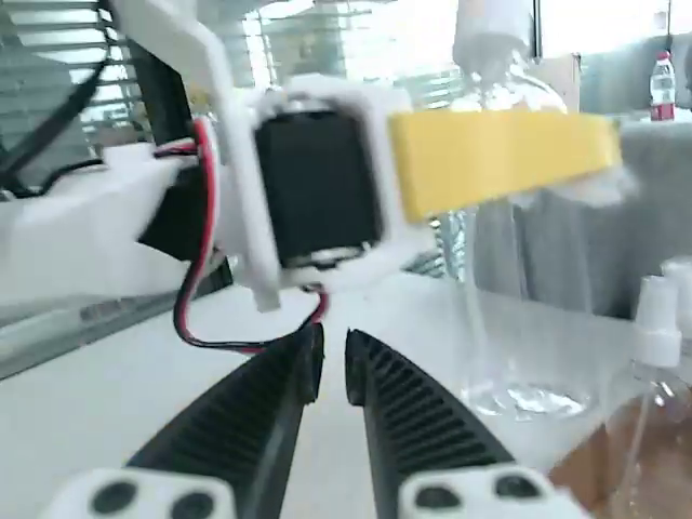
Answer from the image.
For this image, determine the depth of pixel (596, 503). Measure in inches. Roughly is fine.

~12 in

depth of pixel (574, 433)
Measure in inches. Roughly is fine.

~14 in

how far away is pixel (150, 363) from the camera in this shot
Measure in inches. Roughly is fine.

~21 in

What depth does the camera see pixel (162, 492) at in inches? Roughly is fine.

~3 in

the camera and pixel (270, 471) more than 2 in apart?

Yep

